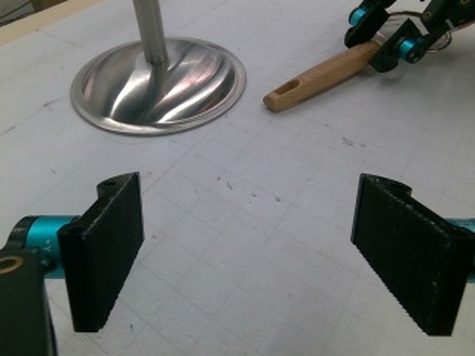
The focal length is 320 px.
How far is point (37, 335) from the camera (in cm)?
4.8
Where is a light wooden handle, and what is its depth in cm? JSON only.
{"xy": [331, 71], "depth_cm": 26.2}
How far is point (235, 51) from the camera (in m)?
0.318
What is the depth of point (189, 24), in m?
0.359
